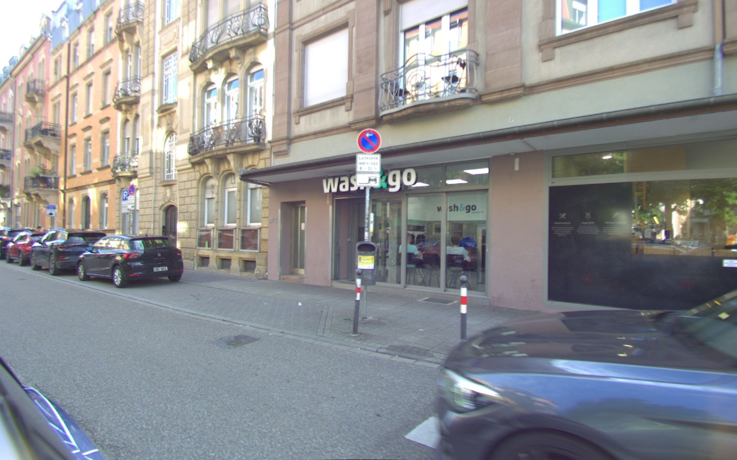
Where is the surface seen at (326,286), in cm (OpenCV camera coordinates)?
(-98, 153, 1043)

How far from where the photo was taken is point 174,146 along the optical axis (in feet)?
56.0

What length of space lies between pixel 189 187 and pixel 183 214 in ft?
3.74

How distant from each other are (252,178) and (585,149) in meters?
8.39

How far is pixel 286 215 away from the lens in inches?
471

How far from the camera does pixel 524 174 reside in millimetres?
7339

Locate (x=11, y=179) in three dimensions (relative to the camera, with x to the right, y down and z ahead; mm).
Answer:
(-32737, -4488, 35726)

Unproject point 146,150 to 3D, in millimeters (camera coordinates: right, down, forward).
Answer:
(-10056, -3560, 17776)

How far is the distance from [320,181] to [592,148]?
21.6ft

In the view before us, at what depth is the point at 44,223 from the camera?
28201 millimetres

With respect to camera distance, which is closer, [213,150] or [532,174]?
[532,174]

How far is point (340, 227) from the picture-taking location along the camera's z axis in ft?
35.1

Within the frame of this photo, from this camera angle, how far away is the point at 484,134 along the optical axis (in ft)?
21.6

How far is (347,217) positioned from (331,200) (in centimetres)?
77

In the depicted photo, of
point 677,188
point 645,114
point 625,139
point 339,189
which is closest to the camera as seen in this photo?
point 645,114

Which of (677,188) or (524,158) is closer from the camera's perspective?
(524,158)

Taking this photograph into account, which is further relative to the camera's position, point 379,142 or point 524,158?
point 524,158

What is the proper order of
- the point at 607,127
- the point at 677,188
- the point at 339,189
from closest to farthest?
1. the point at 607,127
2. the point at 339,189
3. the point at 677,188

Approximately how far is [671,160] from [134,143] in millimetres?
21317

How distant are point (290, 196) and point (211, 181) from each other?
205 inches

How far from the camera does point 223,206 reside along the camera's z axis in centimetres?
1437

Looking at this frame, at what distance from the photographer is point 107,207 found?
69.1 ft

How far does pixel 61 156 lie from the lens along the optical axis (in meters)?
26.1
